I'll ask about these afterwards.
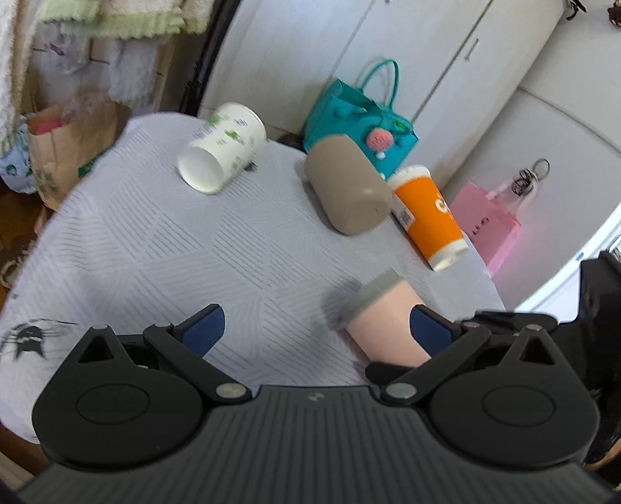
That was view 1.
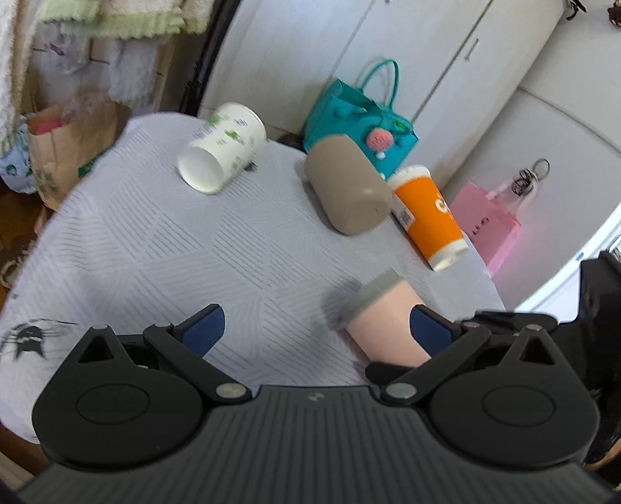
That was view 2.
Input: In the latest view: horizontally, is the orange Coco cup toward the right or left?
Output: Right
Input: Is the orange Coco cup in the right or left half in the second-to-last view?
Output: Right
